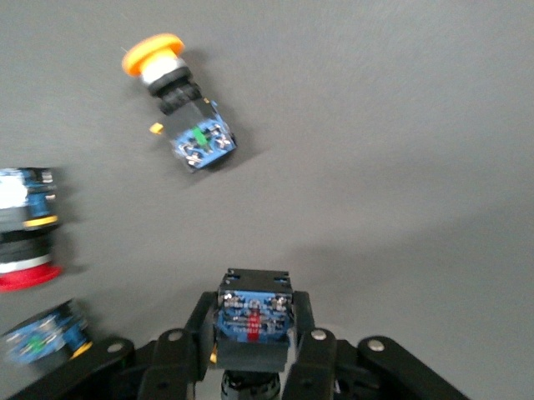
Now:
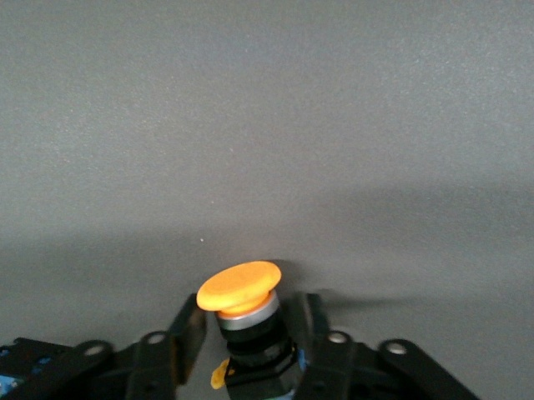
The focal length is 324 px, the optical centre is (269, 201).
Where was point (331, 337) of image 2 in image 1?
on the gripper
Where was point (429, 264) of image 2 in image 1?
[290, 23]
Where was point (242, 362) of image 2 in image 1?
[166, 104]
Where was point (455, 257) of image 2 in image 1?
[306, 13]
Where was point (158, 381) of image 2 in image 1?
on the gripper
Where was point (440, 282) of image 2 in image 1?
[301, 35]
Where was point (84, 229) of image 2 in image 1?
[27, 63]
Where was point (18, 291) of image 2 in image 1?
out of view
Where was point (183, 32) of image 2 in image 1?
out of view
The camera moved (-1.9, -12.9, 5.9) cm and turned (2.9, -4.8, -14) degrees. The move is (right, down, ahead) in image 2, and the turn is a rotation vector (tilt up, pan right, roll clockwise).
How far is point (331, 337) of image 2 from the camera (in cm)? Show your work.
Match in image 1: it moves with the camera, so can't triangulate
Depth ≈ 11.6 cm
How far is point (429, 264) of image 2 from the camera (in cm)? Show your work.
Match in image 1: (290, 23)
Lens distortion: small
With the camera's turn undone = (290, 23) rotated by (-2.9, 4.8, 14) degrees = (357, 55)
Parallax in y = 55 - 264 = -209 px
Pixels from centre = 55 - 201 = -146 px
Depth = (focal length · move down - pixels from centre · move ahead) / parallax = (324 · (-12.9) - (-146) · 5.9) / (-209) = (-4179.6 - (-861.4)) / (-209) = -3318.2 / (-209) = 15.9 cm
